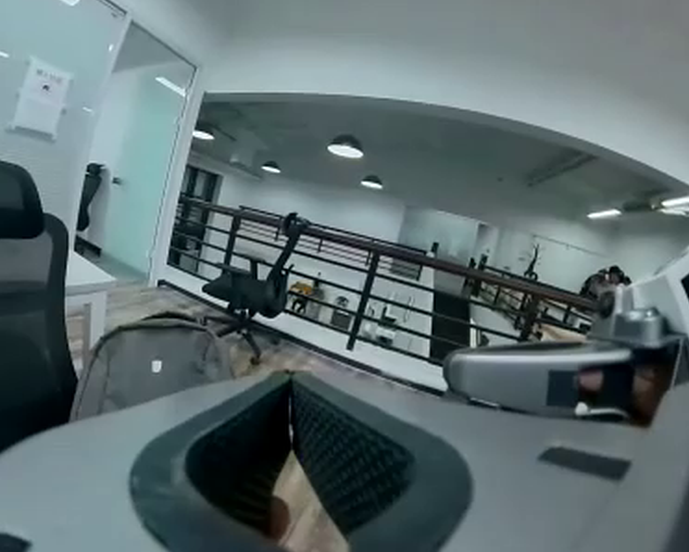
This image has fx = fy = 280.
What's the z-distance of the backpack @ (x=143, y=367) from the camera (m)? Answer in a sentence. The backpack @ (x=143, y=367) appears at a camera distance of 0.447m.
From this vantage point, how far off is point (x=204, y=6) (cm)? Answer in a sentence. From the lens, point (x=204, y=6) is about 177.0cm away.
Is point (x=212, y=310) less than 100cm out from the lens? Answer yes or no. No
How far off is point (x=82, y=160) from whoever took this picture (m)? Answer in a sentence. Point (x=82, y=160) sits 1.374m from the camera.
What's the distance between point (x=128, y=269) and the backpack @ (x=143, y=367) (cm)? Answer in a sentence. The vector from point (x=128, y=269) to the backpack @ (x=143, y=367) has a length of 286.0cm.
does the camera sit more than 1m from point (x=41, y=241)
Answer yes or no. No
